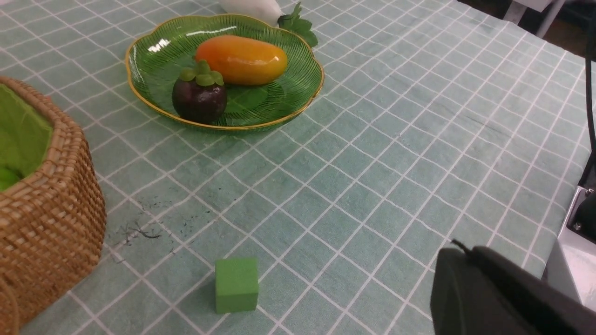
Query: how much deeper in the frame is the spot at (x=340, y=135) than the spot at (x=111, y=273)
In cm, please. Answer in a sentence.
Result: The spot at (x=340, y=135) is more remote from the camera than the spot at (x=111, y=273) by 16.3 centimeters.
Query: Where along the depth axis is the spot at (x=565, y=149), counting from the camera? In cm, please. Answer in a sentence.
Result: Looking through the camera, the spot at (x=565, y=149) is about 57.2 centimeters away.
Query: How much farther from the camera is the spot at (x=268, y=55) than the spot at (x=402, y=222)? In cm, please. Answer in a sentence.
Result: Compared with the spot at (x=402, y=222), the spot at (x=268, y=55) is farther from the lens by 7.4 centimeters.
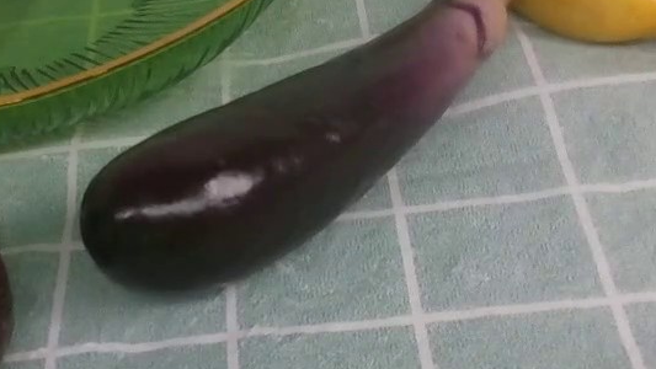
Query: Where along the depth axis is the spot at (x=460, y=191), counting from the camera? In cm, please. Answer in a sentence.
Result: Looking through the camera, the spot at (x=460, y=191) is about 32.0 centimeters away.
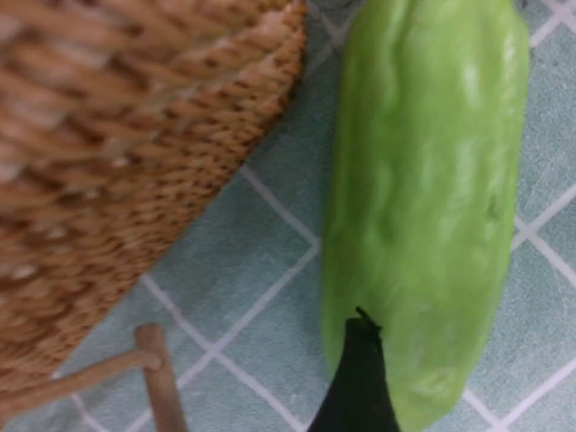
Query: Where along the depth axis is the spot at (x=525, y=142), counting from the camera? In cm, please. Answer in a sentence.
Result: Looking through the camera, the spot at (x=525, y=142) is about 16.2 centimeters away.
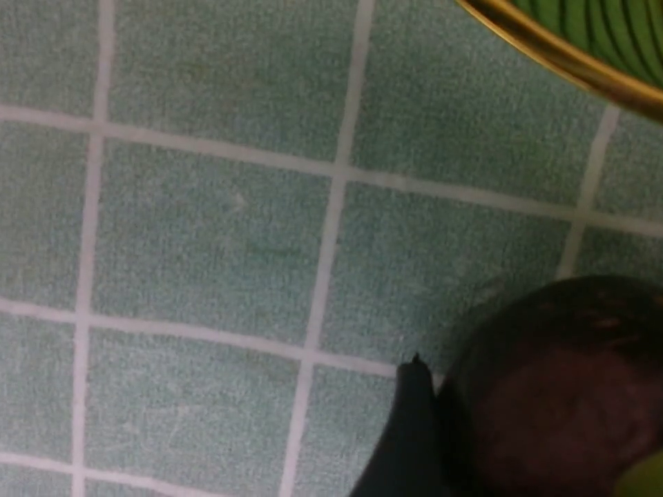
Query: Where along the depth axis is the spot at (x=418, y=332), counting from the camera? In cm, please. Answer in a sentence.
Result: Looking through the camera, the spot at (x=418, y=332) is about 13.4 centimeters away.
